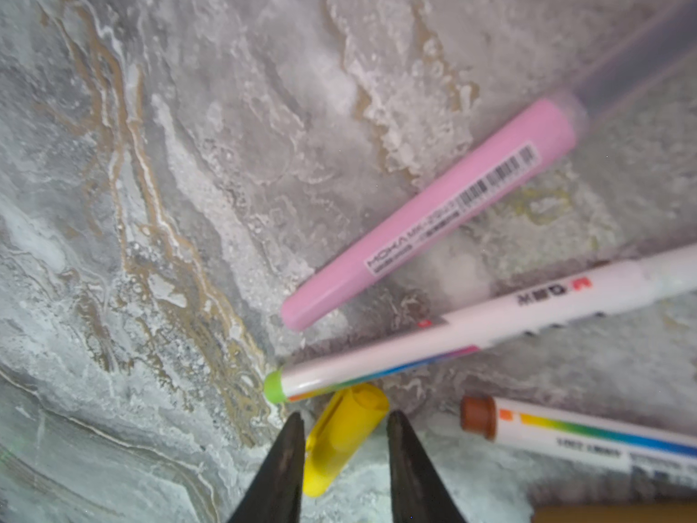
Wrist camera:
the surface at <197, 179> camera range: 9.3 cm.
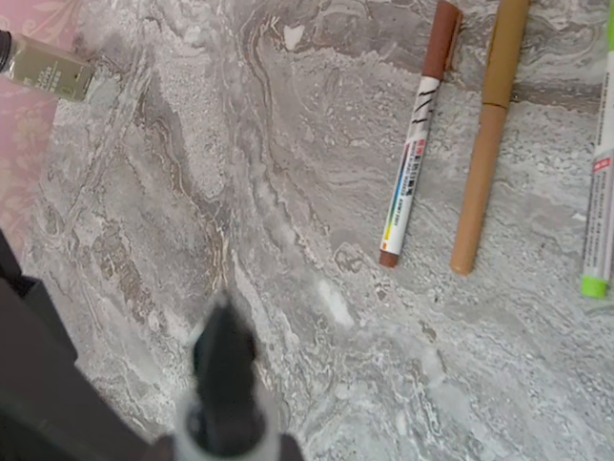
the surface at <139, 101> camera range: 58.2 cm.
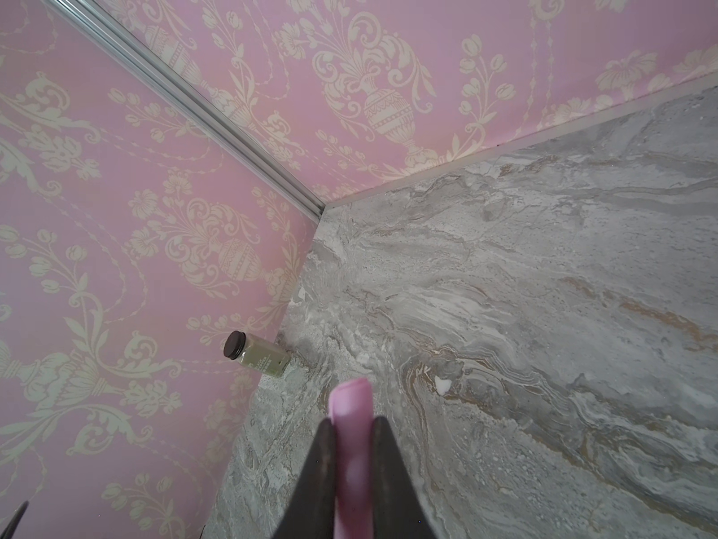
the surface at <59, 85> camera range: 45.0 cm.
